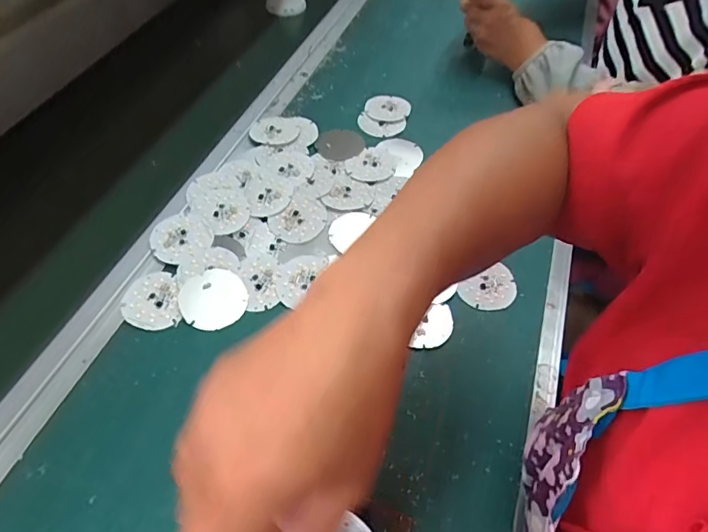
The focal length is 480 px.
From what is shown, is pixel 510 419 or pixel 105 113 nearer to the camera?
pixel 510 419

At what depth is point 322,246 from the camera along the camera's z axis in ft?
1.61

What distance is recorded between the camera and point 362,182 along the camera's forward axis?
0.56m

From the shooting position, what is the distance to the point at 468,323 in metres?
0.45

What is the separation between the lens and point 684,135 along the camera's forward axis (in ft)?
0.70

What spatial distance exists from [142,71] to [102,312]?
0.52m

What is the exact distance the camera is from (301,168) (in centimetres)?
56.2

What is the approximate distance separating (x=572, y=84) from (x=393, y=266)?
0.55m

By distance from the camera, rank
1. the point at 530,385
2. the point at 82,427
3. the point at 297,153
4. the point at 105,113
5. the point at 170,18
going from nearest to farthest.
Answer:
the point at 82,427, the point at 530,385, the point at 297,153, the point at 170,18, the point at 105,113

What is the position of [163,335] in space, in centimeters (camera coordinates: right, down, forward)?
(-17.0, 6.2, 42.9)

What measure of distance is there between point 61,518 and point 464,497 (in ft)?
0.96

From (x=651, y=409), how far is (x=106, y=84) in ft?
2.88

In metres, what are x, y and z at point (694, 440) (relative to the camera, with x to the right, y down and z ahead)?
(0.145, 0.074, 0.204)

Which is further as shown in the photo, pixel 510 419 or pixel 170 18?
pixel 170 18

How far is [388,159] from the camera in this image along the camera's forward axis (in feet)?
1.91

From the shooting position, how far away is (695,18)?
534mm

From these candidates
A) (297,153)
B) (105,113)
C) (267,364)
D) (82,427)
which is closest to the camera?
(267,364)

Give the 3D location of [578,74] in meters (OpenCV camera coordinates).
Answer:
(0.283, -0.241, 0.604)

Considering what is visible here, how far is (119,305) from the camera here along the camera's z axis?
0.44 m

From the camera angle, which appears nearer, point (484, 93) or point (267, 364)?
point (267, 364)

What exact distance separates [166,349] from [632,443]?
35.5 centimetres

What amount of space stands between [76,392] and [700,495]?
41.9cm

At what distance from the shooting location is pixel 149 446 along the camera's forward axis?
1.242ft
